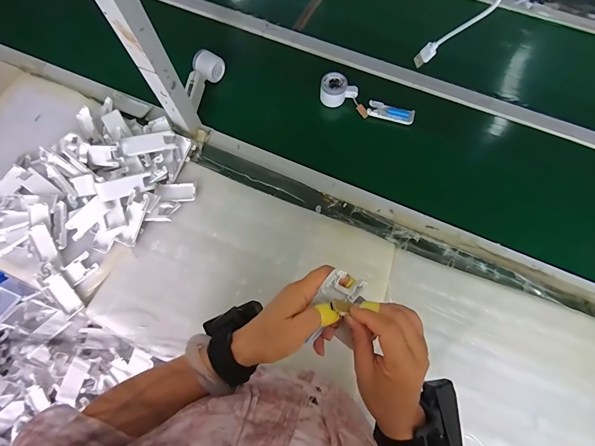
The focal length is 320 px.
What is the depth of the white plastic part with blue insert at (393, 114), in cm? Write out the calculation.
Endpoints: (368, 107), (414, 119)
Physical span ≈ 10.9 cm
Apparent span = √((414 − 368)² + (119 − 107)²) = 48 px
Depth = focal length × physical span / apparent span = 320 × 10.9 / 48 = 72.7 cm
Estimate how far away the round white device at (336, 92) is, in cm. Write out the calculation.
Endpoints: (319, 89), (358, 89)
Physical span ≈ 8.9 cm
Apparent span = 358 − 319 = 39 px
Depth = focal length × physical span / apparent span = 320 × 8.9 / 39 = 73.0 cm
